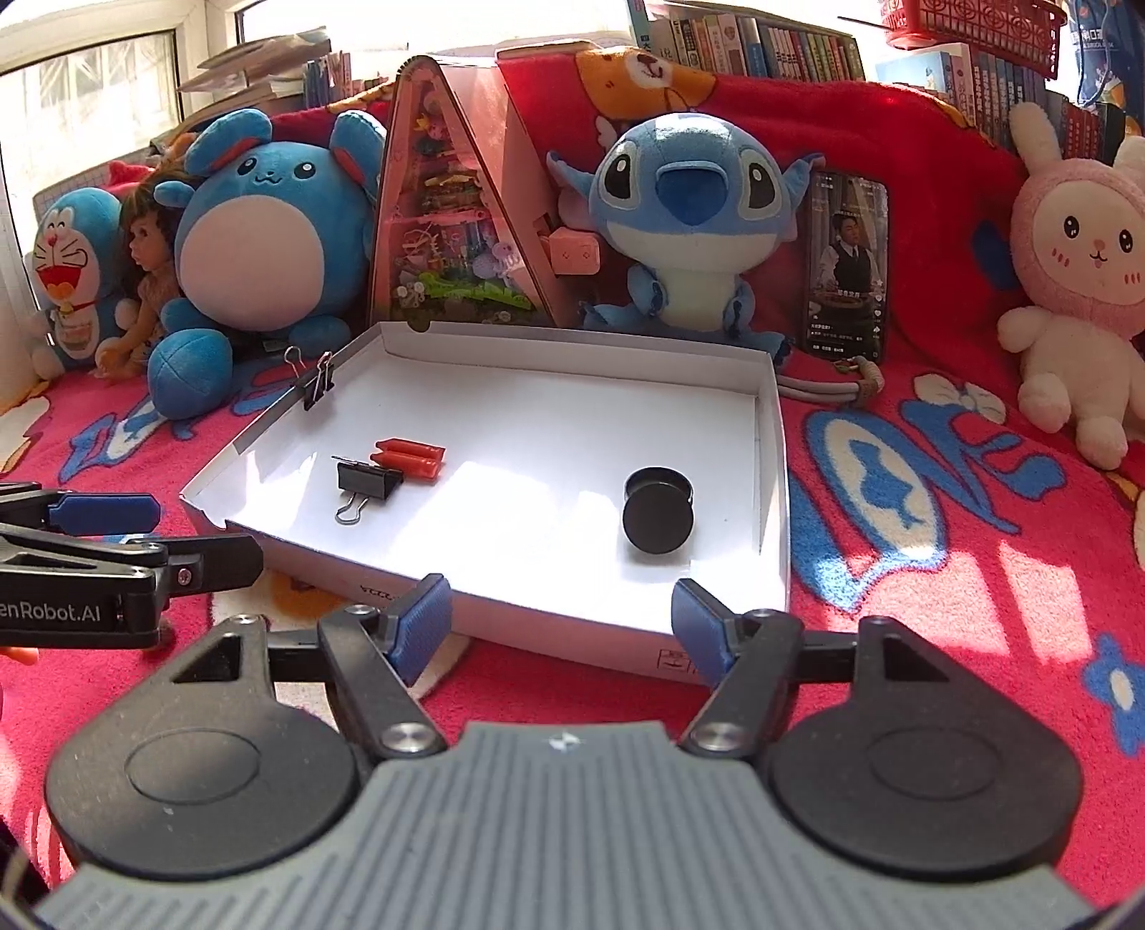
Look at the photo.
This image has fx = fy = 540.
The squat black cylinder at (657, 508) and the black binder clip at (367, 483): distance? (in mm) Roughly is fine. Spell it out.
One hundred fifty-three millimetres
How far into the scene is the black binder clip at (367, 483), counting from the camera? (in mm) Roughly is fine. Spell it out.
Two hundred seventy-five millimetres
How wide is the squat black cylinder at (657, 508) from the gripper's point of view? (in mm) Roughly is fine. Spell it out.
Thirty-two millimetres
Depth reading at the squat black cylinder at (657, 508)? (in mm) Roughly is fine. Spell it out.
Two hundred forty-one millimetres
